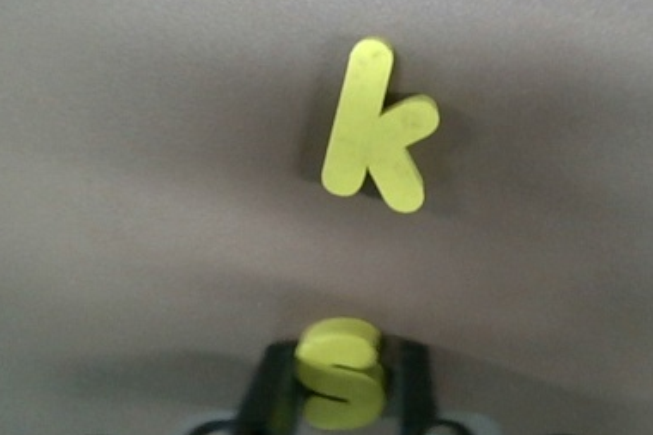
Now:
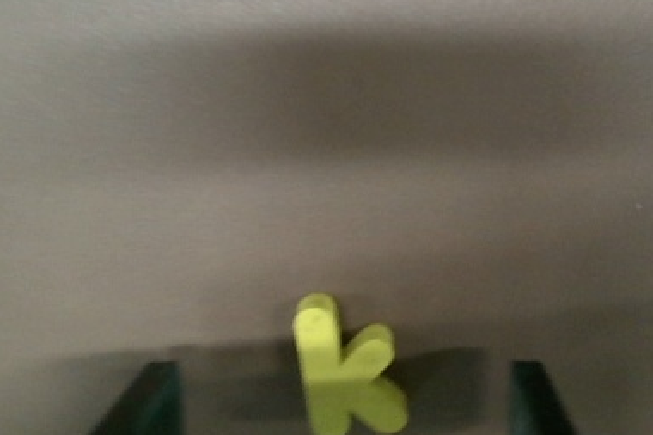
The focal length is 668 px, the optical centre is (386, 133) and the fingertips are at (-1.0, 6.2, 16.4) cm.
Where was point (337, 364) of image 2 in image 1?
[377, 115]
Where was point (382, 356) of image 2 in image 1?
[425, 125]
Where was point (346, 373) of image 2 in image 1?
[384, 127]
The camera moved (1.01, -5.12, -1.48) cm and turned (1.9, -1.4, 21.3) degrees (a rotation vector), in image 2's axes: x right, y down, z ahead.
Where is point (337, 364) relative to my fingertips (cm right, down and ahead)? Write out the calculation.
Match in image 1: (377, 115)
Lens distortion: small
With the camera's turn undone = (377, 115) rotated by (-1.9, 1.4, -21.3) degrees = (391, 138)
Parallax in y = 138 - 364 = -226 px
Pixels from centre = 138 - 133 = 5 px
Depth = (focal length · move down - pixels from centre · move ahead) / parallax = (668 · (-5.12) - 5 · (-1.48)) / (-226) = (-3420.16 - (-7.4)) / (-226) = -3412.76 / (-226) = 15.1 cm
Right of the camera = (x - centre x) · depth / focal length = (337 - 386) · 15.1 / 668 = -1.1 cm
Down from the camera = (y - centre y) · depth / focal length = (364 - 133) · 15.1 / 668 = 5.2 cm
From the fingertips = (right, down, depth) - fingertips = (-1.1, 5.2, 15.1) - (-1.0, 6.2, 16.4) = (-0.1, -1.0, -1.3) cm
Between the fingers? maybe
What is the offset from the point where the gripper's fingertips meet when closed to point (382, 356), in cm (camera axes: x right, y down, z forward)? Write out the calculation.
Match in image 1: (425, 125)
Lens distortion: small
With the camera's turn undone = (425, 125) rotated by (-1.9, 1.4, -21.3) degrees = (440, 130)
Parallax in y = 130 - 356 = -226 px
Pixels from centre = 130 - 133 = -3 px
Depth = (focal length · move down - pixels from centre · move ahead) / parallax = (668 · (-5.12) - (-3) · (-1.48)) / (-226) = (-3420.16 - 4.44) / (-226) = -3424.6 / (-226) = 15.2 cm
Right of the camera = (x - centre x) · depth / focal length = (382 - 386) · 15.2 / 668 = -0.1 cm
Down from the camera = (y - centre y) · depth / focal length = (356 - 133) · 15.2 / 668 = 5.1 cm
From the fingertips = (right, down, depth) - fingertips = (-0.1, 5.1, 15.2) - (-1.0, 6.2, 16.4) = (0.9, -1.1, -1.2) cm
Between the fingers? maybe
